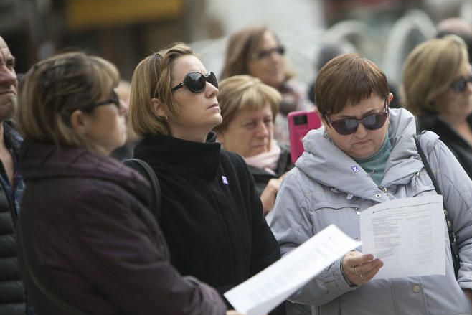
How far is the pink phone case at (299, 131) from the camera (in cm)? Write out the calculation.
Edge pixels: (291, 112), (295, 162)
Real span ≈ 23.0 cm
Span in the image = √((295 − 291)² + (162 − 112)²) = 50 px
Focal length ≈ 1860 px
Depth = focal length × real span / span in the image = 1860 × 23.0 / 50 = 855.6 cm
